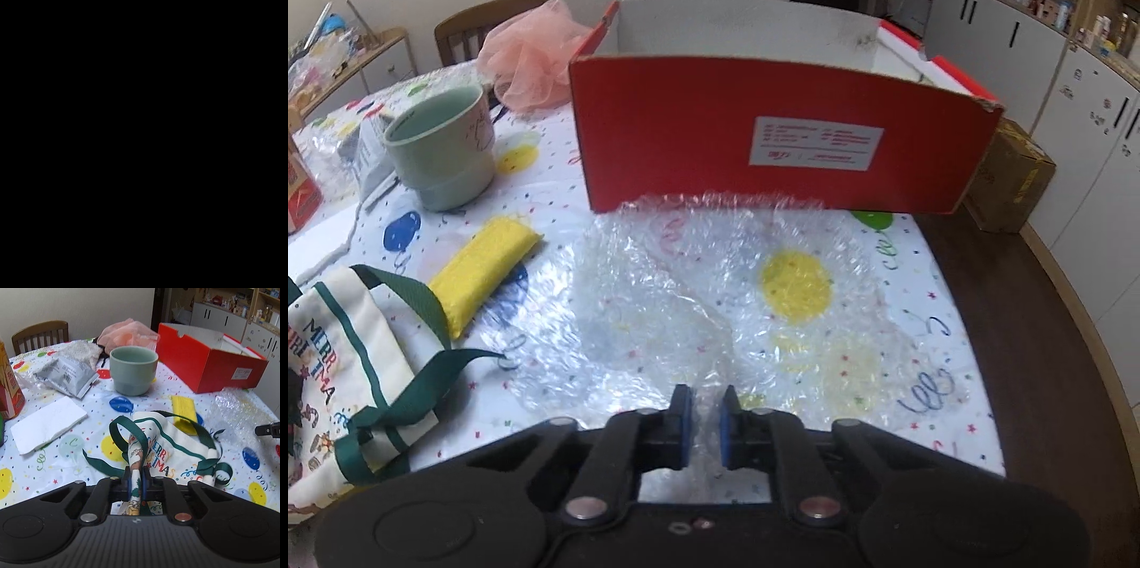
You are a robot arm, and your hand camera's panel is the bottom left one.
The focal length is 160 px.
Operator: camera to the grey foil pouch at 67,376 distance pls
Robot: Roughly 27.4 centimetres
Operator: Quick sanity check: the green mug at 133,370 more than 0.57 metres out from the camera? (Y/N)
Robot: N
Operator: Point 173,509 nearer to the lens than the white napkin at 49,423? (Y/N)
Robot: Y
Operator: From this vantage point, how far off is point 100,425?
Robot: Roughly 24.4 centimetres
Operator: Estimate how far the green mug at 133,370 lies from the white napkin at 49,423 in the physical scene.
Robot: Roughly 16.1 centimetres
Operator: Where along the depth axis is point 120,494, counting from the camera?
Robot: Roughly 9.5 centimetres
